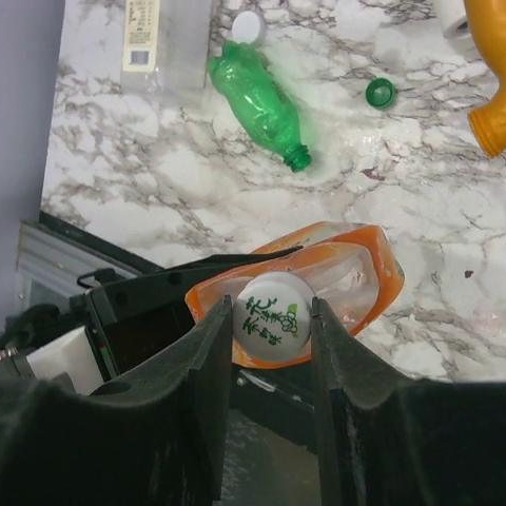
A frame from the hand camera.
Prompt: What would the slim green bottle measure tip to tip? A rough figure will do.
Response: About 0.16 meters.

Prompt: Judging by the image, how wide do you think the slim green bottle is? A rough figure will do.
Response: That'd be about 0.06 meters.

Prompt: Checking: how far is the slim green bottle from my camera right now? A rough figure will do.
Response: The slim green bottle sits about 0.45 meters away.

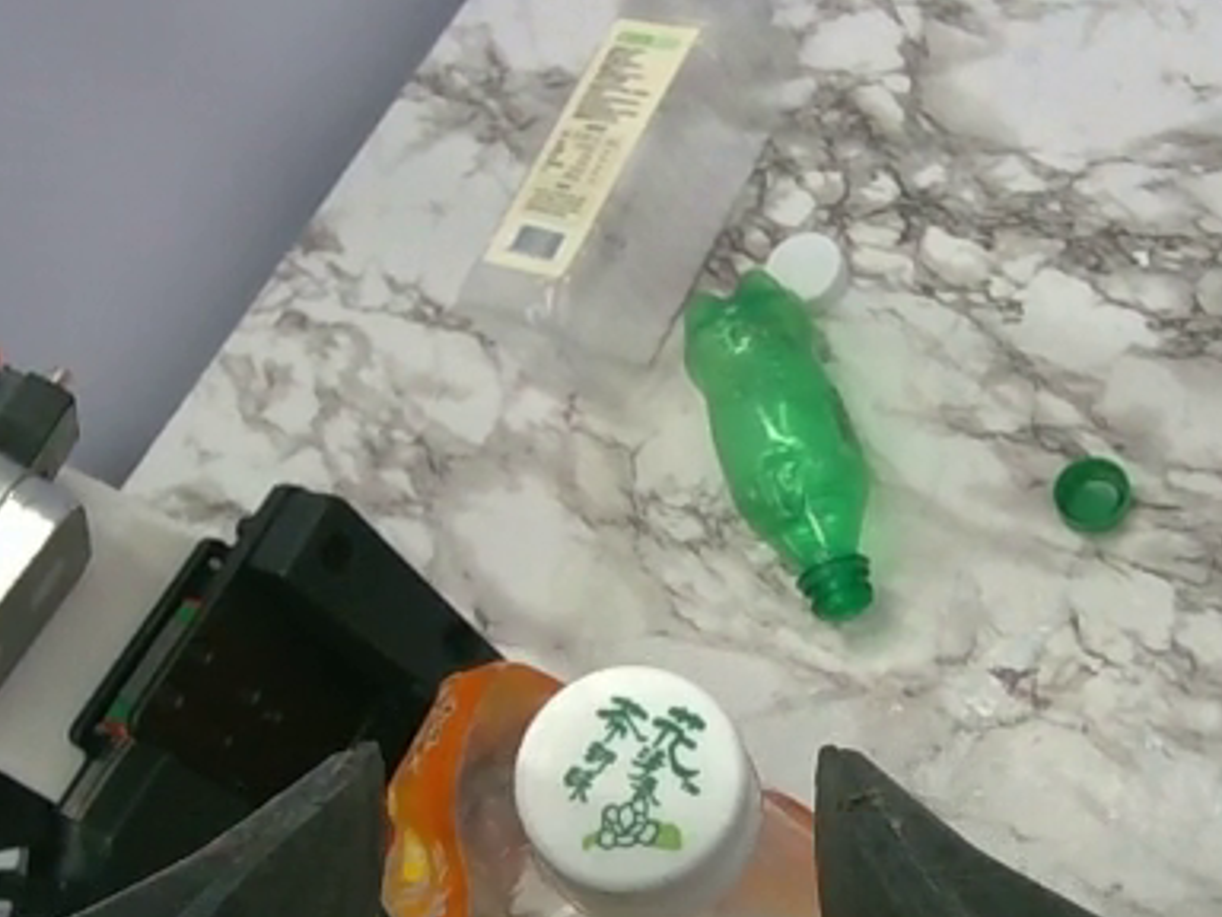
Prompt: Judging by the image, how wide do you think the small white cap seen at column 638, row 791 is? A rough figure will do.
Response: That'd be about 0.03 meters.

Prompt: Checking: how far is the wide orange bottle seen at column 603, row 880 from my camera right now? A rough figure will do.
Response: The wide orange bottle seen at column 603, row 880 sits about 0.15 meters away.

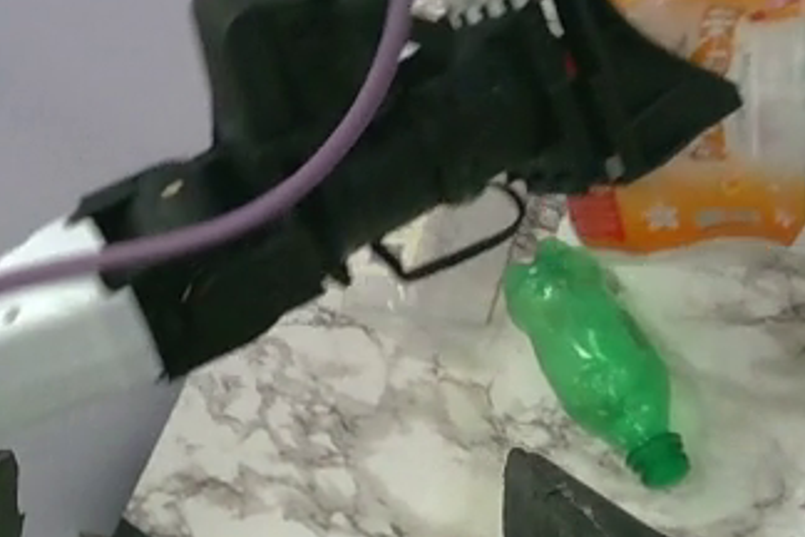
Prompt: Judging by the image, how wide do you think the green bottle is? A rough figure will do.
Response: That'd be about 0.06 meters.

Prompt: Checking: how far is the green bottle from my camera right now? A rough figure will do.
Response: The green bottle sits about 0.53 meters away.

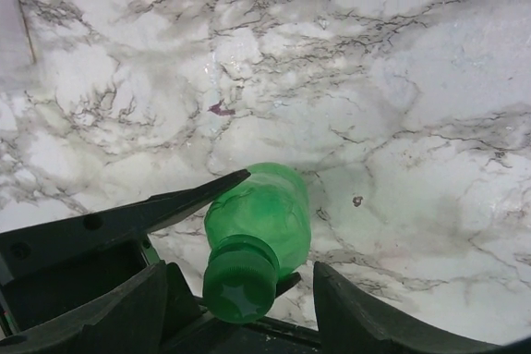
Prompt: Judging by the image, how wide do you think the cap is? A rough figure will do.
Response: That'd be about 0.03 meters.

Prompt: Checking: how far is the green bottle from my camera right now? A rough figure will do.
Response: The green bottle sits about 0.18 meters away.

